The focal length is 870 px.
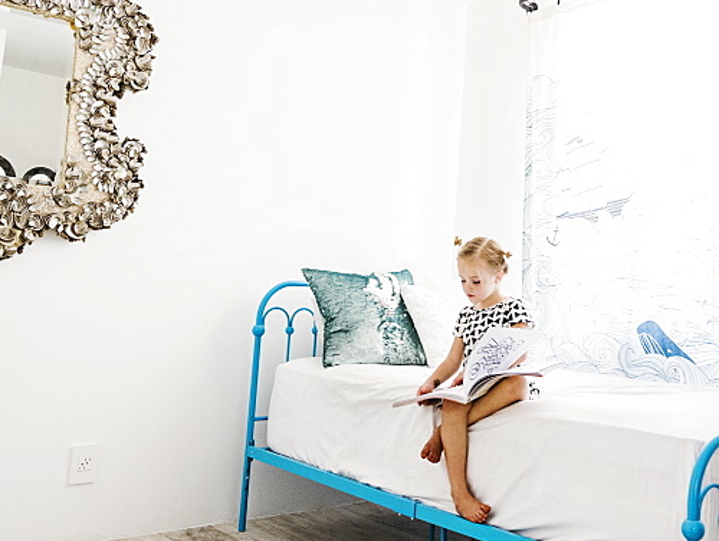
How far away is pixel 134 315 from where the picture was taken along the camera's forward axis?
340 cm

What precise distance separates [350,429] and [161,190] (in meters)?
1.19

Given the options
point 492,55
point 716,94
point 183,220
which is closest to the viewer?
point 716,94

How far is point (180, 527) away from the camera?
11.5 feet

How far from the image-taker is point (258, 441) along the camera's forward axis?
361 cm

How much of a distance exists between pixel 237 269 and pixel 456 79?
1.51m

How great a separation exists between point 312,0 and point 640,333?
202cm

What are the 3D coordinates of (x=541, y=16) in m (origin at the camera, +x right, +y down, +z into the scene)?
(0.81, -1.13, 3.75)

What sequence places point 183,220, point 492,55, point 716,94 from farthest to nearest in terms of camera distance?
point 492,55 → point 183,220 → point 716,94

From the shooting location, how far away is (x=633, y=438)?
1988 mm

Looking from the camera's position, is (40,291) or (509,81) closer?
(40,291)

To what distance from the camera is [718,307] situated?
289 centimetres

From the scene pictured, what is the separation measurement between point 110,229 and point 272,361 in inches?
33.5

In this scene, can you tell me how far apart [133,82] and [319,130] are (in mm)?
867

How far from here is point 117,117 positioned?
332 cm

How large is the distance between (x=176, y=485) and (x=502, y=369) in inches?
64.6

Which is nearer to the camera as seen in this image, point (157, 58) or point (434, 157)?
point (157, 58)

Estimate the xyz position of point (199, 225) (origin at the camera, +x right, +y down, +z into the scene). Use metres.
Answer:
(-0.62, -0.18, 3.54)

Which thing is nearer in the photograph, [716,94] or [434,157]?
[716,94]

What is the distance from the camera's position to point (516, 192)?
3.91 metres

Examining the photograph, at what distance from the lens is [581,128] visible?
347 centimetres

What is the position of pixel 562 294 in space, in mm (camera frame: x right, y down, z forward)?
(816, 95, 3444)

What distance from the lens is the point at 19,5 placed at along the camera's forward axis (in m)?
3.09
